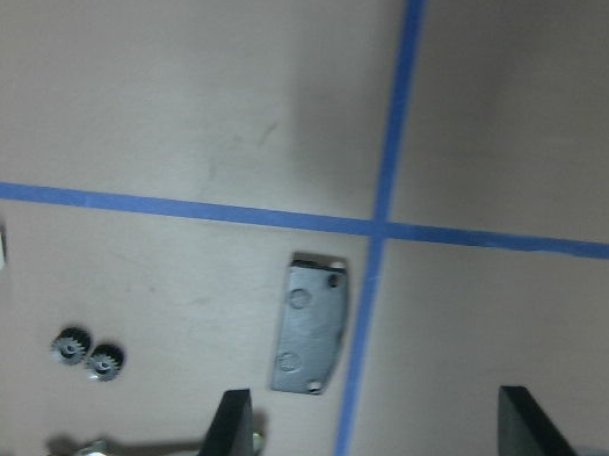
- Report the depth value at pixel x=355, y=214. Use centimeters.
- 31.7 centimetres
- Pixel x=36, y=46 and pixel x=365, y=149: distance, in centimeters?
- 18.4 centimetres
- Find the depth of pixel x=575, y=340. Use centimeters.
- 34.2 centimetres
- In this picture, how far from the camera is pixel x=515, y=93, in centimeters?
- 28.9 centimetres
